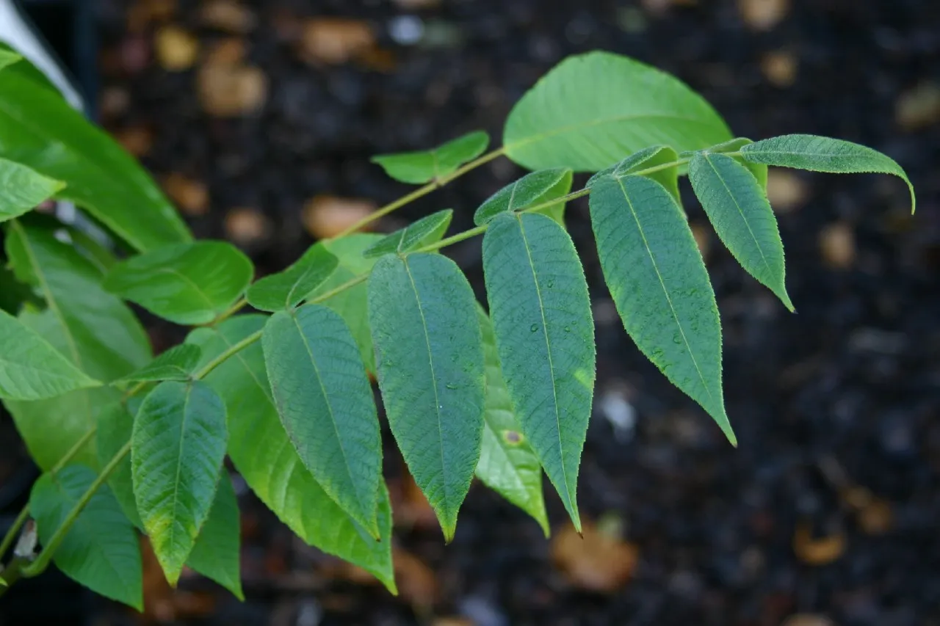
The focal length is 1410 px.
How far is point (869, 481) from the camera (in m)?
0.77
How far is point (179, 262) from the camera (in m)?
0.38
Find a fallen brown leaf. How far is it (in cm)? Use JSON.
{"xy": [593, 558], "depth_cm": 74.4}
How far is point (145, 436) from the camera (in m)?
0.31
